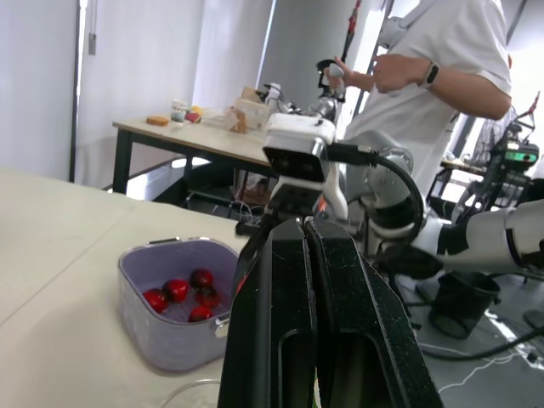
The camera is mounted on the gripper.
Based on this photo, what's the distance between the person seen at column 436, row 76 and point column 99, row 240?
83.3 cm
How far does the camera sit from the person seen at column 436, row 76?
82.4 cm
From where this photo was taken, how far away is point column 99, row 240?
52.4 cm
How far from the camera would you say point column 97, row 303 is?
39.5 cm
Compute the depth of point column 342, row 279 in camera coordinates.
6.4 cm
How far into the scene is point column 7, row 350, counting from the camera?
31.5 cm
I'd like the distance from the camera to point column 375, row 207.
37.0 cm
